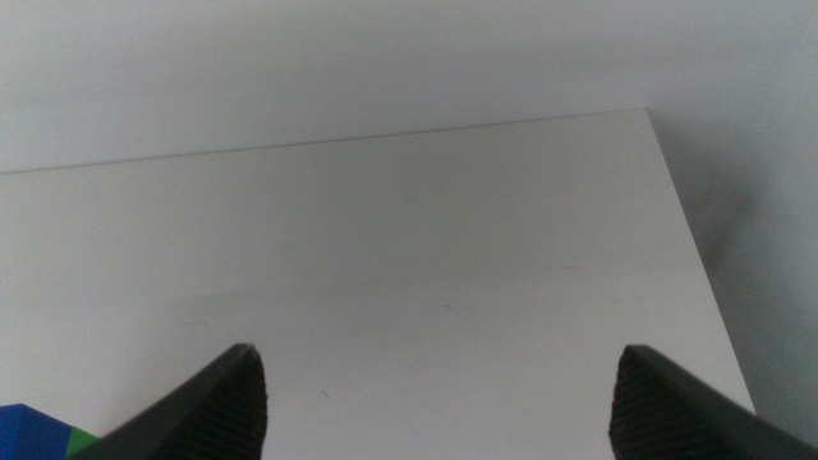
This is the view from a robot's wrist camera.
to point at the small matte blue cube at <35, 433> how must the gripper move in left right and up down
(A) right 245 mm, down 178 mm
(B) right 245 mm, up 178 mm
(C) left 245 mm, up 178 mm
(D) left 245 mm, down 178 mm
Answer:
D
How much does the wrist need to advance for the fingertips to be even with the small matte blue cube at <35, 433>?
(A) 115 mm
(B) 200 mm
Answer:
B
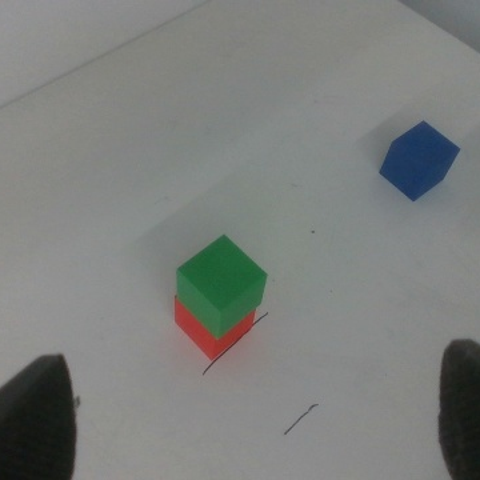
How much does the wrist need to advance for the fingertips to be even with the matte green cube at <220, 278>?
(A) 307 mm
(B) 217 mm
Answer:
A
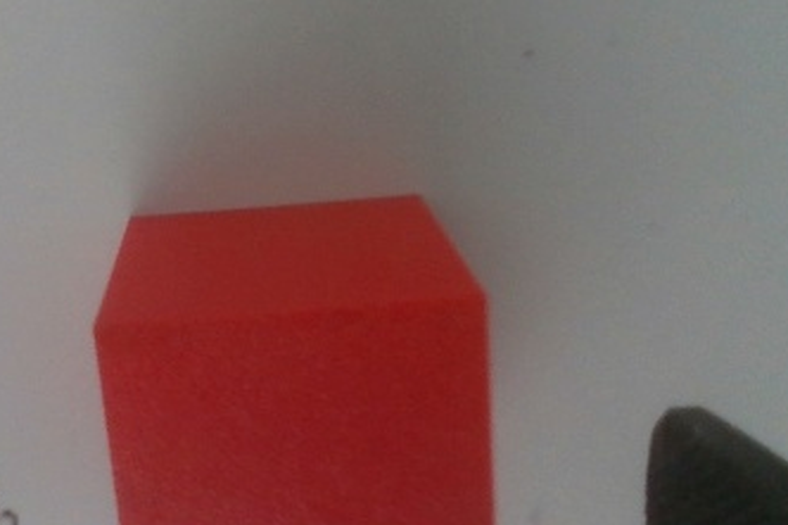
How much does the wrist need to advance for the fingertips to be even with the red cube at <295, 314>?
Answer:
12 mm.
